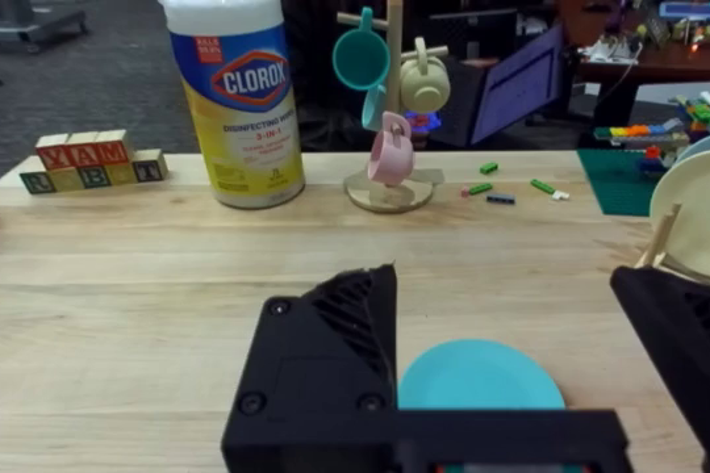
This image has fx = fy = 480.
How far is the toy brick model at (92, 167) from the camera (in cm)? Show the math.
Real size ≈ 6.8 cm
Edge pixels: (89, 131), (95, 187)
Size in pixels = √((95 - 89)² + (187 - 131)²) = 56 px
Depth = focal length × real size / size in pixels = 480 × 6.8 / 56 = 58.3 cm
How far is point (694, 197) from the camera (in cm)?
42.1
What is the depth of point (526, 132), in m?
2.73
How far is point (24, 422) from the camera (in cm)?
33.0
